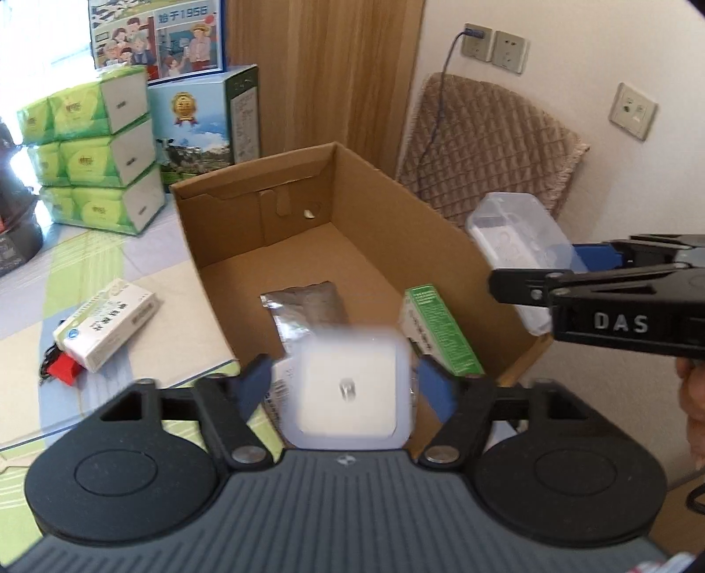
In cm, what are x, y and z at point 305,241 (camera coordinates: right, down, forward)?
(-5.6, -5.4, 44.6)

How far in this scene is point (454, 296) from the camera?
12.28 inches

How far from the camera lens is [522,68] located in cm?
50.6

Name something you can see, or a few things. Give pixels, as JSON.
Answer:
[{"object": "white square box", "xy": [350, 394]}]

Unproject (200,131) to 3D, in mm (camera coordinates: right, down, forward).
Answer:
(-217, -223, 421)

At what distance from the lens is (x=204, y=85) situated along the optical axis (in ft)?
1.22

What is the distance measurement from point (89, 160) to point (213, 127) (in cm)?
19.4

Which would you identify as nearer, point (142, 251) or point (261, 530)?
point (261, 530)

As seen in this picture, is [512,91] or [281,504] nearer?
[281,504]

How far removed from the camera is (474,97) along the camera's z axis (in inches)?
23.36

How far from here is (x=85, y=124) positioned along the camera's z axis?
294 millimetres

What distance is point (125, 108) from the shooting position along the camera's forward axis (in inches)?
12.55

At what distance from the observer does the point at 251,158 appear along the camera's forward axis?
1.734 ft

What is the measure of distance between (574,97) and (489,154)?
0.23 meters

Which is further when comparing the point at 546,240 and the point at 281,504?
the point at 546,240

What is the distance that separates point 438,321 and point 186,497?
28.0 centimetres

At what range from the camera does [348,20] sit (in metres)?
0.55

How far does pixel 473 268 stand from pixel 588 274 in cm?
17.1
